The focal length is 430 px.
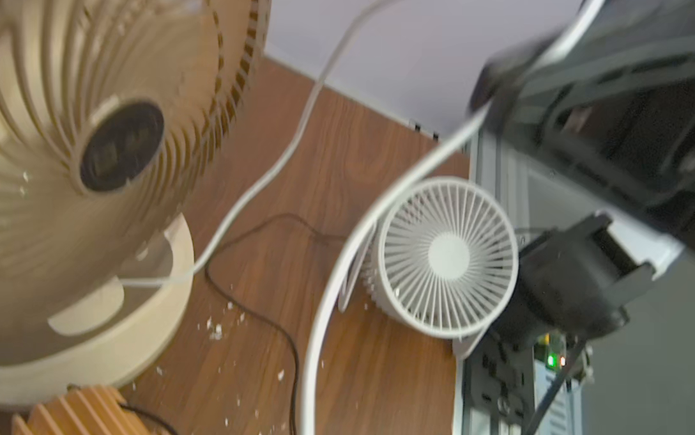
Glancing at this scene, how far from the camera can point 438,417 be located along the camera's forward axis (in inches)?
16.19

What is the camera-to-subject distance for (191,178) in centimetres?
23.4

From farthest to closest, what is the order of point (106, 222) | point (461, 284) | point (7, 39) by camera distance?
1. point (461, 284)
2. point (106, 222)
3. point (7, 39)

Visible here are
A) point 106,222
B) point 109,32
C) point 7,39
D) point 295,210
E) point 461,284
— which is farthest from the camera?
point 295,210

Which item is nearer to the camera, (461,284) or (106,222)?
(106,222)

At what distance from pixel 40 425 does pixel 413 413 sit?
304 millimetres

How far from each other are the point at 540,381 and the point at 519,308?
8.1 cm

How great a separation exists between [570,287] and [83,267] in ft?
1.16

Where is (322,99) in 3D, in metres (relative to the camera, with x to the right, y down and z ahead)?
(-0.037, -0.147, 0.570)

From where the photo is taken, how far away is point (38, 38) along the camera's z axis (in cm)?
11.5

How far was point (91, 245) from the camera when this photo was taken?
0.19 m

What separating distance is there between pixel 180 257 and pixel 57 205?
0.20 meters

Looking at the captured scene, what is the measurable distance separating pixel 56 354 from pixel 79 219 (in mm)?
177

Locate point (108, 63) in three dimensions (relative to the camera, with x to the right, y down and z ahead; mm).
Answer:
(-85, -51, 139)

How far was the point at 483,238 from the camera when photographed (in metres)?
0.39

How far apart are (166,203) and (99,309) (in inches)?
5.95

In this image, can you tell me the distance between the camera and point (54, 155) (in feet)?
0.47

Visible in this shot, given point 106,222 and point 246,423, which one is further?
point 246,423

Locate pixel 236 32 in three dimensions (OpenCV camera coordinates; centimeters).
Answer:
(-5.2, -8.0, 18.9)

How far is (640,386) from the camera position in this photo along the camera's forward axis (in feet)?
1.67

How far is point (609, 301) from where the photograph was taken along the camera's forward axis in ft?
1.22

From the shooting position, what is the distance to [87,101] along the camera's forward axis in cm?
14.1

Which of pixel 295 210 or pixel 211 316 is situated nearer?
pixel 211 316
